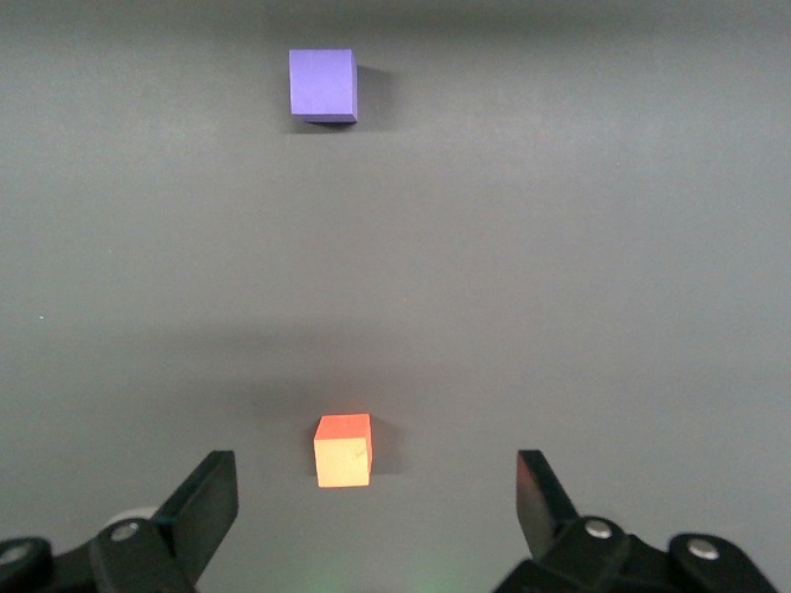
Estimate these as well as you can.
Measure the width of the purple block located at (323, 73) from the image.
Answer:
About 6.4cm.
Does the orange block located at (341, 441) stretch wider than 10cm?
Answer:
No.
Guess how far the purple block located at (323, 73) is from the lens.
Answer:
About 46.3cm.
